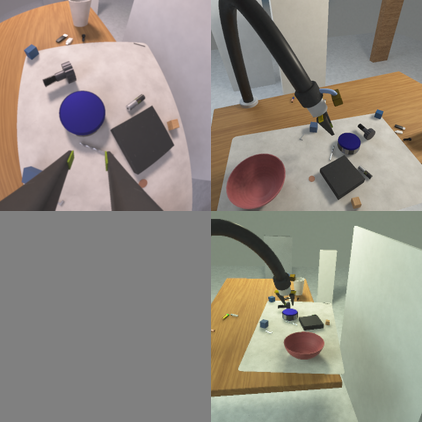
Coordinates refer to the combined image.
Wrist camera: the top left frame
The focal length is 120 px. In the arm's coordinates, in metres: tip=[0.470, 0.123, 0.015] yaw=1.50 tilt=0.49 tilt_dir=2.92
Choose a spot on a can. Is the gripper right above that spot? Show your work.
Can: at (82, 113)
Going straight down, the gripper lands at: (89, 151)
Gap right in the picture: about -0.014 m
Gap up in the picture: about 0.065 m
Picture right, in the arm's axes = (cos(yaw), sin(yaw)) = (cos(1.50), sin(1.50)) = (0.071, 0.997)
Picture up, in the arm's axes = (-sin(yaw), cos(yaw)) = (-0.997, 0.071)
Move = gap right * picture right + gap up * picture up = -0.014 * (0.071, 0.997) + 0.065 * (-0.997, 0.071) = (-0.066, -0.009) m
Target = tip + move = (0.470, 0.123) + (-0.066, -0.009) = (0.404, 0.114) m
Length of the move = sqrt((-0.066)^2 + (-0.009)^2) = 0.067 m
Lined up (within 0.02 m)? 0.067 >= 0.02, so no
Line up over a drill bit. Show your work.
Drill bit: at (93, 148)
Going straight down, the gripper lands at: (89, 151)
Gap right in the picture: about 0.008 m
Gap up in the picture: about 0.006 m
Picture right, in the arm's axes = (cos(yaw), sin(yaw)) = (cos(1.50), sin(1.50)) = (0.071, 0.997)
Picture up, in the arm's axes = (-sin(yaw), cos(yaw)) = (-0.997, 0.071)
Move = gap right * picture right + gap up * picture up = 0.008 * (0.071, 0.997) + 0.006 * (-0.997, 0.071) = (-0.005, 0.008) m
Target = tip + move = (0.470, 0.123) + (-0.005, 0.008) = (0.465, 0.131) m
Length of the move = sqrt((-0.005)^2 + 0.008^2) = 0.009 m
Lined up before the move (within 0.02 m)? 0.009 < 0.02, so yes
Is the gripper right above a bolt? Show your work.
Bolt: at (62, 75)
Going straight down, the gripper lands at: (89, 151)
Gap right in the picture: about -0.062 m
Gap up in the picture: about 0.148 m
Picture right, in the arm's axes = (cos(yaw), sin(yaw)) = (cos(1.50), sin(1.50)) = (0.071, 0.997)
Picture up, in the arm's axes = (-sin(yaw), cos(yaw)) = (-0.997, 0.071)
Move = gap right * picture right + gap up * picture up = -0.062 * (0.071, 0.997) + 0.148 * (-0.997, 0.071) = (-0.152, -0.051) m
Target = tip + move = (0.470, 0.123) + (-0.152, -0.051) = (0.318, 0.072) m
Length of the move = sqrt((-0.152)^2 + (-0.051)^2) = 0.160 m
Lined up (within 0.02 m)? 0.160 >= 0.02, so no
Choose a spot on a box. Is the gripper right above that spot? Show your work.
Box: at (143, 139)
Going straight down, the gripper lands at: (89, 151)
Gap right in the picture: about 0.100 m
Gap up in the picture: about 0.019 m
Picture right, in the arm's axes = (cos(yaw), sin(yaw)) = (cos(1.50), sin(1.50)) = (0.071, 0.997)
Picture up, in the arm's axes = (-sin(yaw), cos(yaw)) = (-0.997, 0.071)
Move = gap right * picture right + gap up * picture up = 0.100 * (0.071, 0.997) + 0.019 * (-0.997, 0.071) = (-0.012, 0.101) m
Target = tip + move = (0.470, 0.123) + (-0.012, 0.101) = (0.458, 0.224) m
Length of the move = sqrt((-0.012)^2 + 0.101^2) = 0.102 m
Lined up (within 0.02 m)? 0.102 >= 0.02, so no
